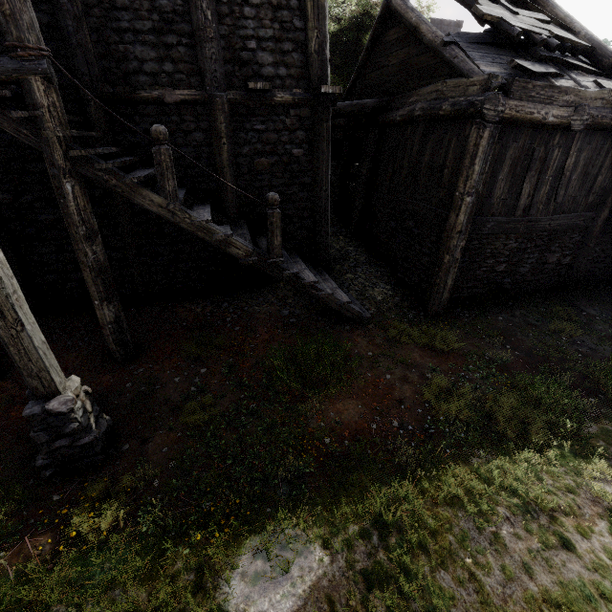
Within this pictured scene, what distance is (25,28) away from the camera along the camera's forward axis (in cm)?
409

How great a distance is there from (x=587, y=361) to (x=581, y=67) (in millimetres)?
7369

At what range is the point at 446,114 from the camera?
750cm

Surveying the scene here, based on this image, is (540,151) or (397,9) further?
(397,9)

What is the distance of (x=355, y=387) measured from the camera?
6.18 metres

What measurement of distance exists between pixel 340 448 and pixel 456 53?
9121mm

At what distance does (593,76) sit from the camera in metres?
7.90

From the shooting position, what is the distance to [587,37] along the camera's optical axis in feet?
27.8

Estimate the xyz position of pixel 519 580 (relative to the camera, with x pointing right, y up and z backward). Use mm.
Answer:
(2395, -3081, -3430)

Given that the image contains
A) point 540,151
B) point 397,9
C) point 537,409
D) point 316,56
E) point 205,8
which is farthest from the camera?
point 397,9

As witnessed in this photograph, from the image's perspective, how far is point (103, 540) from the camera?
371 centimetres

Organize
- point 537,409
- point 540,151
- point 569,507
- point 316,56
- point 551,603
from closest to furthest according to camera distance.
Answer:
1. point 551,603
2. point 569,507
3. point 537,409
4. point 316,56
5. point 540,151

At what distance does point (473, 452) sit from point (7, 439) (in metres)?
7.48

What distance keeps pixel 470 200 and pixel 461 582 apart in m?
6.98

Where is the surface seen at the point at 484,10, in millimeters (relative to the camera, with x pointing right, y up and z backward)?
(3945, 6526, -6770)

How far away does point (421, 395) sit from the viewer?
6016 mm

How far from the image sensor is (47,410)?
4.04 meters

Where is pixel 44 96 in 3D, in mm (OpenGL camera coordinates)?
(-3776, 3030, -4418)

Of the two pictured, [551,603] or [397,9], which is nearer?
[551,603]

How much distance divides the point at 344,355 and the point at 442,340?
2.47 m

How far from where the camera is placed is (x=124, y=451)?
4.80 m

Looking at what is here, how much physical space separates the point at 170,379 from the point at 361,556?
14.9ft
